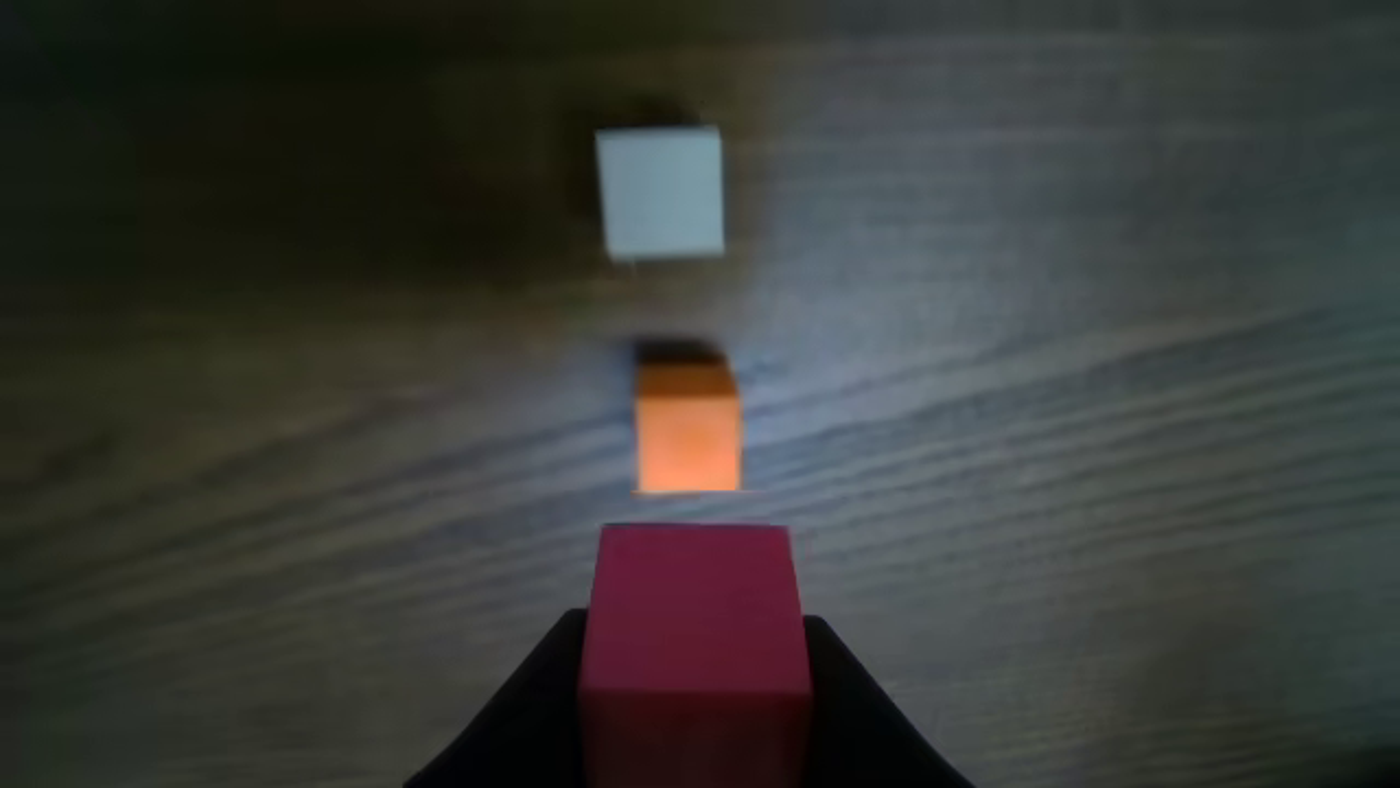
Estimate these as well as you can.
Input: What's nearer the camera in this picture, the red cube at (692, 675) or the white cube at (659, 163)?
Output: red cube
Input: Give me the direct distance from the orange cube at (687, 392) to the white cube at (659, 163). Report lengths in centimeters. A rough figure will do. Number only.
Output: 5
Input: Looking at the picture, what's the actual width of the white cube at (659, 163) (centimeters)? A rough figure will do. Number only.
Output: 3
